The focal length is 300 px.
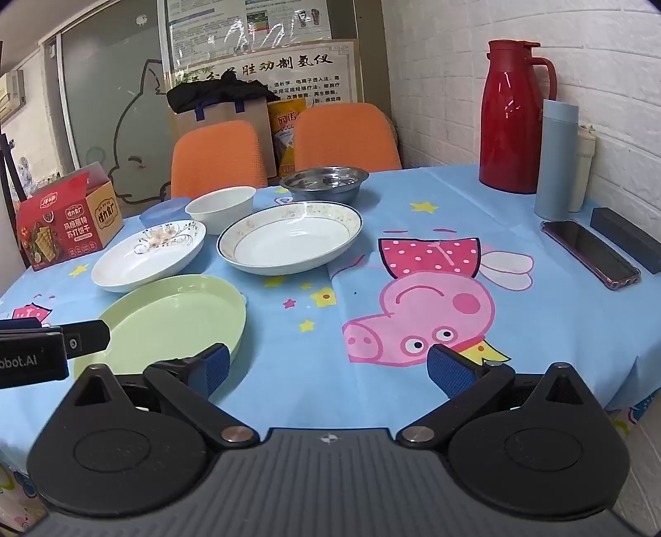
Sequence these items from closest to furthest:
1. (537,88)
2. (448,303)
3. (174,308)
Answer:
1. (448,303)
2. (174,308)
3. (537,88)

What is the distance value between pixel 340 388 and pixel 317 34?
153.3 cm

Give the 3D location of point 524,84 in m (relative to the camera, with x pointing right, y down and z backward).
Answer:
(0.344, -0.329, -0.395)

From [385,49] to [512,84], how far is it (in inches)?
43.39

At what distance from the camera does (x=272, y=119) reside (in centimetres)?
129.4

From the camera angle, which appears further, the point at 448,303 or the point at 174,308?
the point at 174,308

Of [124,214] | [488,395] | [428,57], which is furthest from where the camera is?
[124,214]

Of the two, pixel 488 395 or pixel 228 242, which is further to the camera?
pixel 228 242

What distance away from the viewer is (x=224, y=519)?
3.3 centimetres

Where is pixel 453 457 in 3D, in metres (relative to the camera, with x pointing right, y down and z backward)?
(0.023, 0.035, -0.046)

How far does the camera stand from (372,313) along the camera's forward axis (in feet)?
0.869

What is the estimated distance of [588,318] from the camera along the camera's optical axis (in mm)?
212

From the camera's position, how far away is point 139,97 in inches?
47.75

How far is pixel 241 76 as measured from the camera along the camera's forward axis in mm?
1235

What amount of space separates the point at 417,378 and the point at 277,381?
3.91 inches

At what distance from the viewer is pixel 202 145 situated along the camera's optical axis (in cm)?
97.0

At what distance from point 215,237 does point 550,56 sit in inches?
27.50

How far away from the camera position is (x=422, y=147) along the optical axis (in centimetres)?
113.0

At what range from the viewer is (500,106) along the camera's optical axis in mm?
446

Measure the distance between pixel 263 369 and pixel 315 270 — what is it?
5.49 inches

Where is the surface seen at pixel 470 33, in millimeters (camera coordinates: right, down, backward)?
(374, -633, -581)

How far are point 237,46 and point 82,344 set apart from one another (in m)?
1.549

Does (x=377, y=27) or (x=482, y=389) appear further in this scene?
(x=377, y=27)
